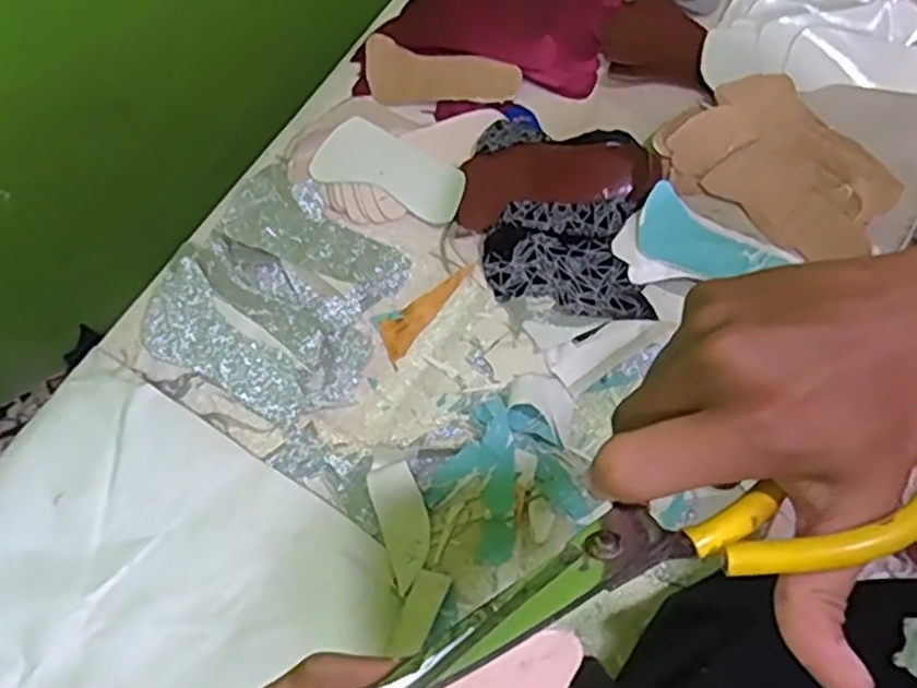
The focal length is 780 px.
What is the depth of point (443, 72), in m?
0.826
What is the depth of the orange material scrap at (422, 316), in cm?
74.6
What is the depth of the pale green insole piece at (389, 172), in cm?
77.7
